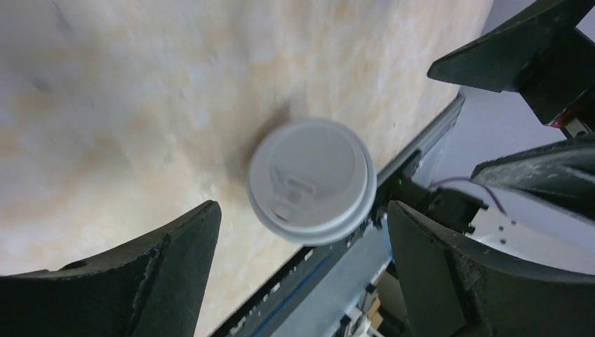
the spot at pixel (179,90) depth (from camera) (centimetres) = 15.8
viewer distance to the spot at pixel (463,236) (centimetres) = 9.9
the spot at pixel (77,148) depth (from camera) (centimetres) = 13.4
